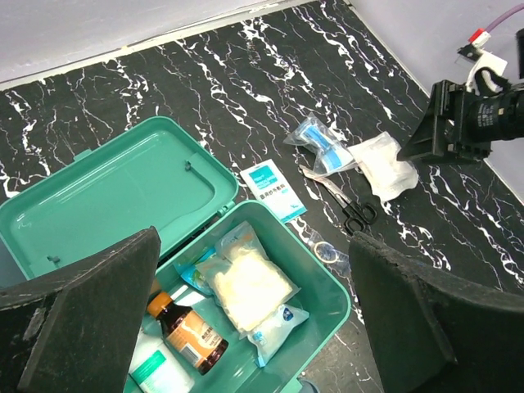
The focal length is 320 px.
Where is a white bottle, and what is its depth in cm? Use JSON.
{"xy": [155, 370], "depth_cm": 32.9}
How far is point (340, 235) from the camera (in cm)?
48.1
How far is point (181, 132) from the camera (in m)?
0.388
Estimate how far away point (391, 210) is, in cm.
51.5
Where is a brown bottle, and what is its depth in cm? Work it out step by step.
Pixel: (201, 345)
Edges: (154, 298), (217, 361)
Size in pixels = sqrt((217 - 154)^2 + (361 - 298)^2) = 89 px
True size ≈ 9.9 cm
Depth = focal length * true size / size in pixels = 320 * 9.9 / 89 = 35.6 cm
